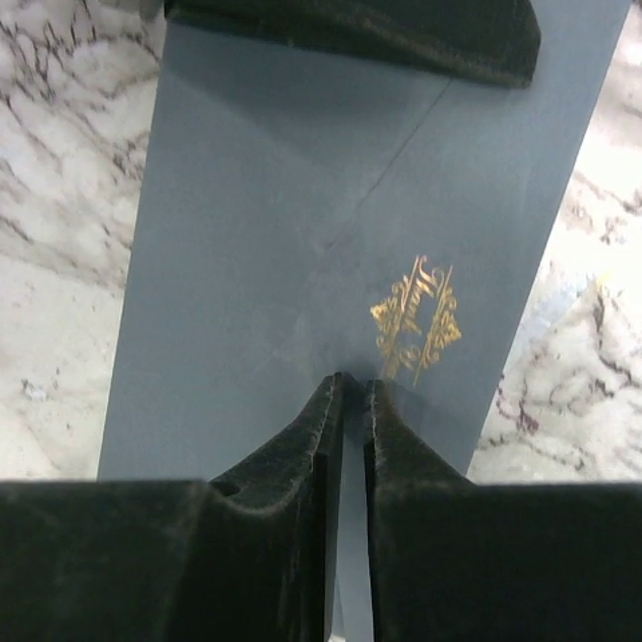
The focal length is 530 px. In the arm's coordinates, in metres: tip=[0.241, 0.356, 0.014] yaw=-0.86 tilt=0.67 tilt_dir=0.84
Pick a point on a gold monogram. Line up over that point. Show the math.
Gold monogram: at (417, 321)
Spot straight below the gripper: (361, 389)
Error right in the image ≈ 0.016 m
Error up in the image ≈ 0.020 m
Image right, in the arm's axes = (cos(yaw), sin(yaw)) = (cos(-0.86), sin(-0.86)) = (0.652, -0.758)
Image up, in the arm's axes = (-sin(yaw), cos(yaw)) = (0.758, 0.652)
Move = error right × image right + error up × image up = 0.016 × (0.652, -0.758) + 0.020 × (0.758, 0.652) = (0.026, 0.001) m
New position = tip + move = (0.241, 0.356) + (0.026, 0.001) = (0.267, 0.357) m
Distance to move = √(0.026² + 0.001²) = 0.026 m
Lined up to begin with (within 0.02 m)? 0.026 ≥ 0.02, so no
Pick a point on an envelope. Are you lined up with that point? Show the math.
Envelope: at (282, 241)
Spot straight below the gripper: (361, 389)
Error right in the image ≈ -0.021 m
Error up in the image ≈ 0.043 m
Image right, in the arm's axes = (cos(yaw), sin(yaw)) = (cos(-0.86), sin(-0.86)) = (0.652, -0.758)
Image up, in the arm's axes = (-sin(yaw), cos(yaw)) = (0.758, 0.652)
Move = error right × image right + error up × image up = -0.021 × (0.652, -0.758) + 0.043 × (0.758, 0.652) = (0.019, 0.044) m
New position = tip + move = (0.241, 0.356) + (0.019, 0.044) = (0.260, 0.400) m
Distance to move = √(0.019² + 0.044²) = 0.048 m
Lined up (within 0.02 m)? 0.048 ≥ 0.02, so no
